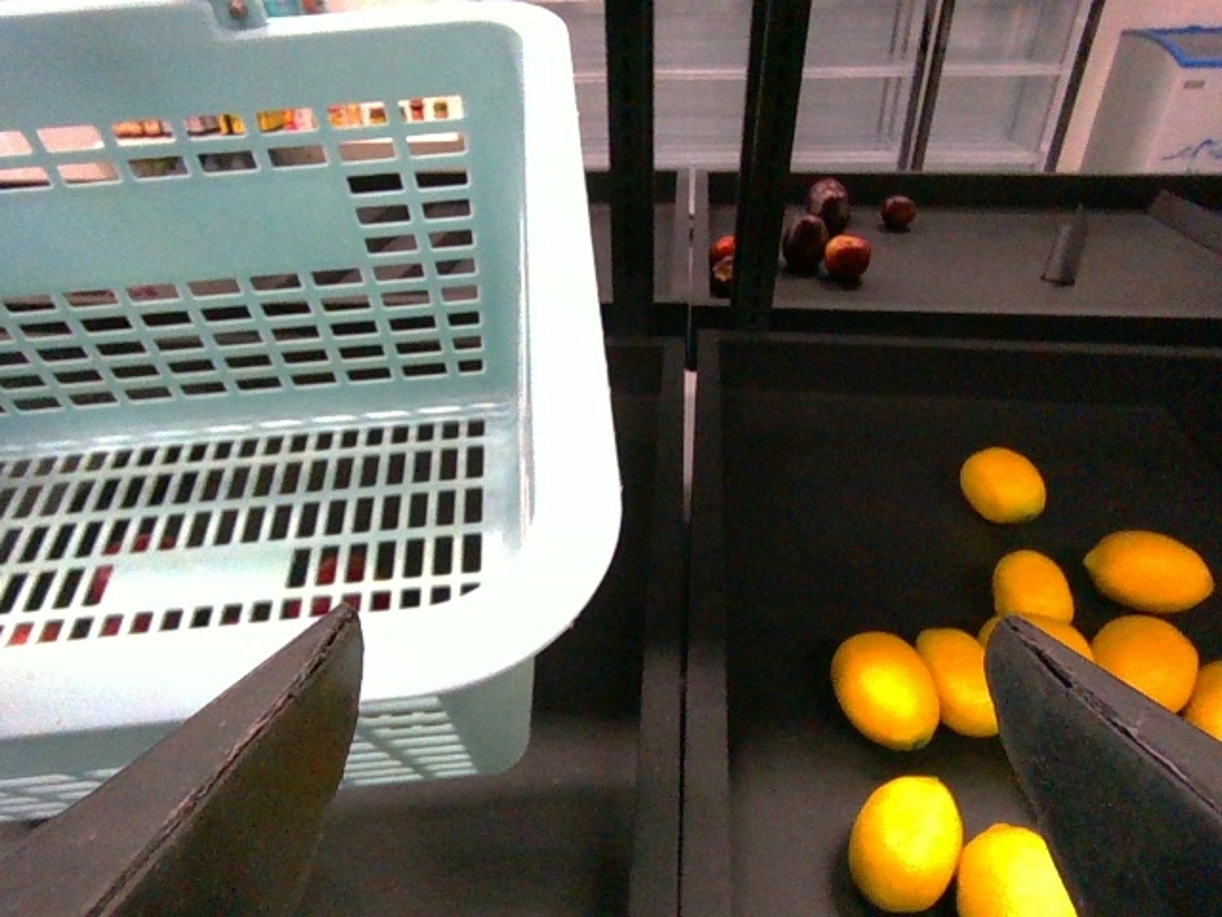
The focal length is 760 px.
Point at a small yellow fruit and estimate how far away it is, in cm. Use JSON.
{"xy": [881, 677], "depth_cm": 48.8}
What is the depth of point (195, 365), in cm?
37.9
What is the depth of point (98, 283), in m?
0.335
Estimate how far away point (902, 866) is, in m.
0.395
